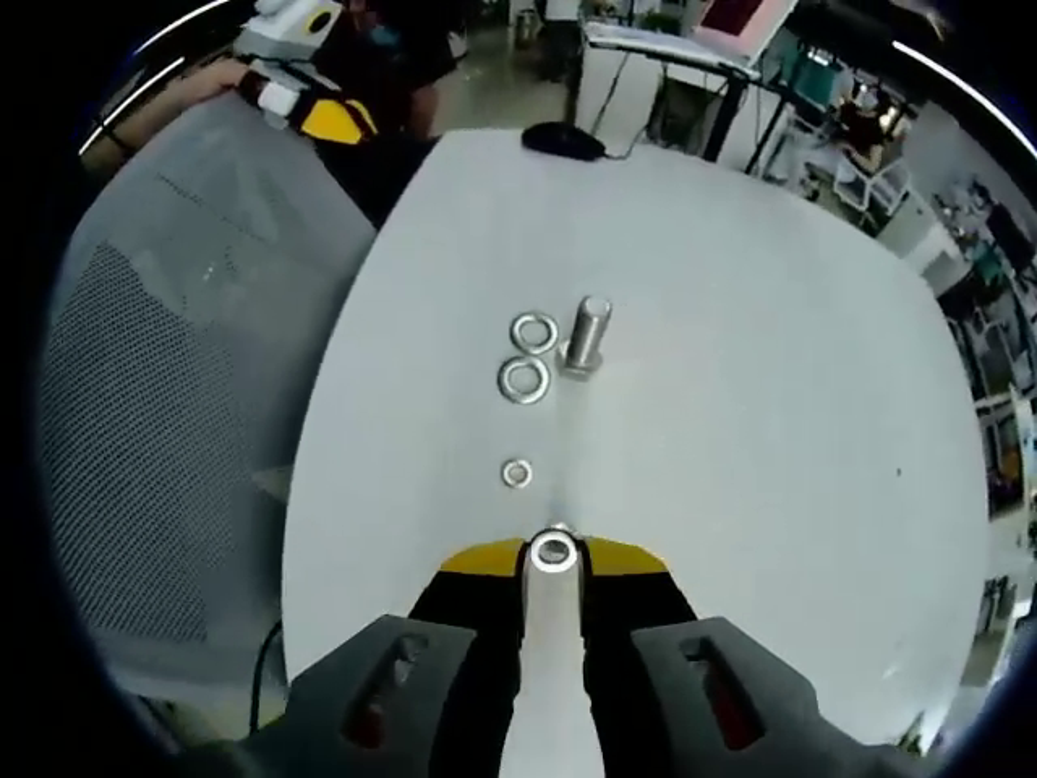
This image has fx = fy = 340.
What width must the gripper clear to close on the small shiny washer at (535, 316) (cm)? Format: JSON Answer: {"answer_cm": 3.5}
